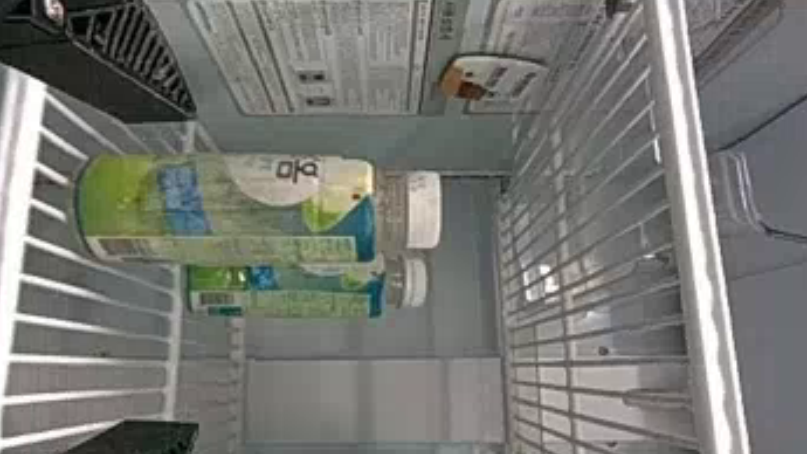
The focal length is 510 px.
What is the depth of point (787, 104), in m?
0.392
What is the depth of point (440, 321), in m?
0.543
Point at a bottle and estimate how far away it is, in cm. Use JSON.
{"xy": [309, 289], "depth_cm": 37.3}
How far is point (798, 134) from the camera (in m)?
0.392
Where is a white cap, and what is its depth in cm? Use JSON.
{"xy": [422, 181], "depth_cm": 25.5}
